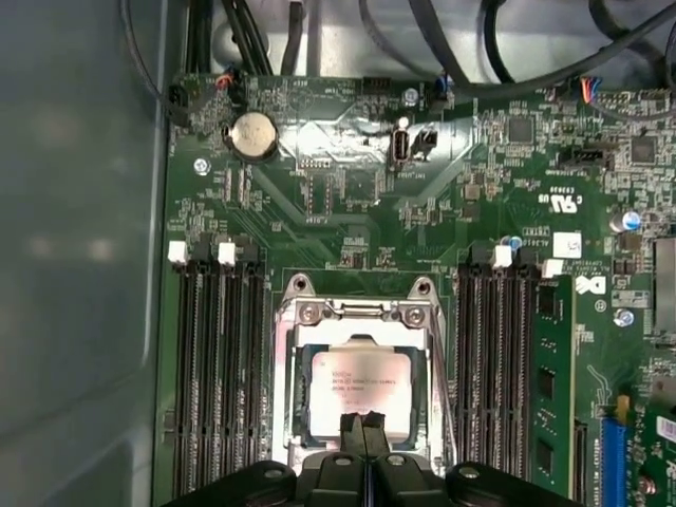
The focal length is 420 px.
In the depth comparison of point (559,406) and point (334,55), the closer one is point (559,406).
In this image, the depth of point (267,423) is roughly one hundred eighty-six millimetres.
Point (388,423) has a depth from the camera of one hundred eighty-one millimetres.
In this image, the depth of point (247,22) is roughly two hundred four millimetres.
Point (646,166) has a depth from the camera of one hundred ninety-five millimetres.
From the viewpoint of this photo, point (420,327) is one hundred eighty-five millimetres away.
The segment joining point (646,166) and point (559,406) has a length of one hundred twenty-one millimetres.
